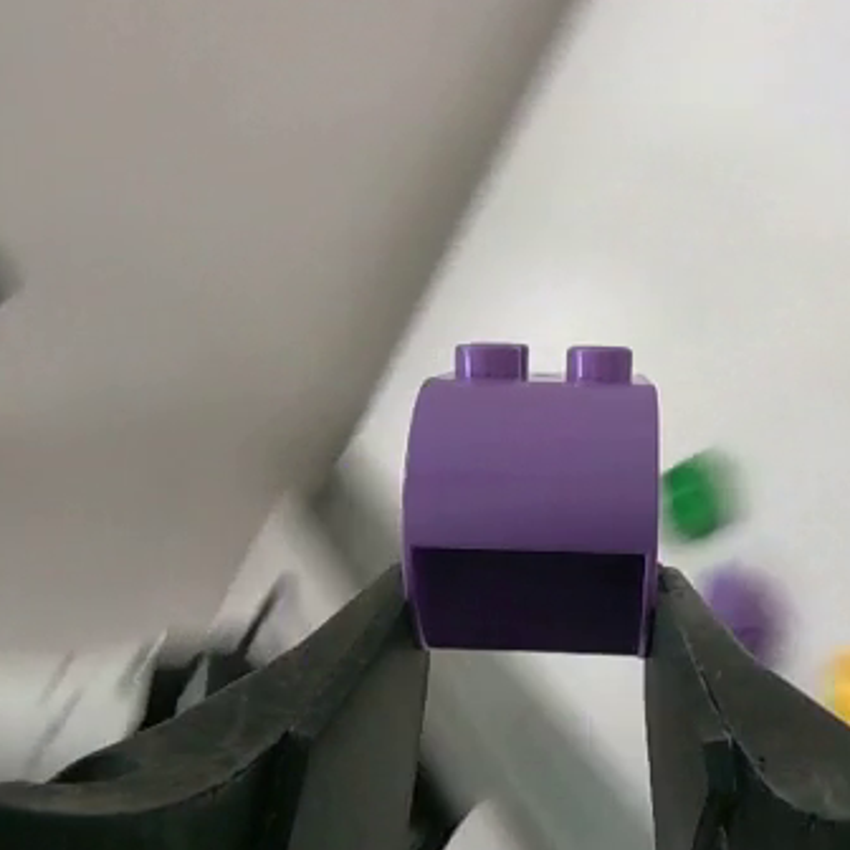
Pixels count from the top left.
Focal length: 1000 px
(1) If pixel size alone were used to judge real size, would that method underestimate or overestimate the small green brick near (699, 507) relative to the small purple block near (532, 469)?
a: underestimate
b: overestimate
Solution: a
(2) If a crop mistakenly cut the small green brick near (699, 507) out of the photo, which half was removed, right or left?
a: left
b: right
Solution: b
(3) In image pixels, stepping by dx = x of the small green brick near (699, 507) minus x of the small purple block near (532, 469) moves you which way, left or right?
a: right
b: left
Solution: a
